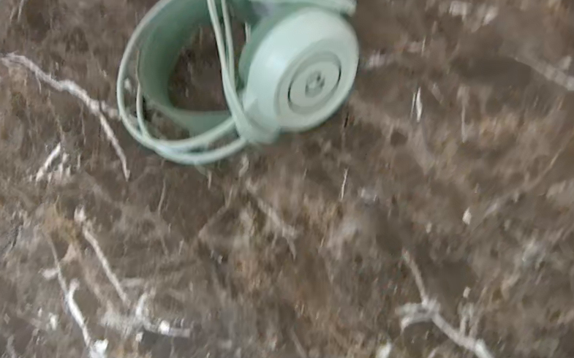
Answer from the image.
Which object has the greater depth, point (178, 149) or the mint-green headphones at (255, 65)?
Point (178, 149)

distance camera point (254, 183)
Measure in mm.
Approx. 445 mm

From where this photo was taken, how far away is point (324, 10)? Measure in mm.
Approx. 383 mm

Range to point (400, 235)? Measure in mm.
Approx. 400 mm

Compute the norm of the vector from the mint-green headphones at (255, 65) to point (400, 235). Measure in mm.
Approx. 173 mm

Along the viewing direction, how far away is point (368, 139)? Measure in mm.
Approx. 435 mm

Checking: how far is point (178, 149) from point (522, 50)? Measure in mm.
Approx. 320 mm

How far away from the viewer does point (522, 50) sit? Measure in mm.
Approx. 432 mm

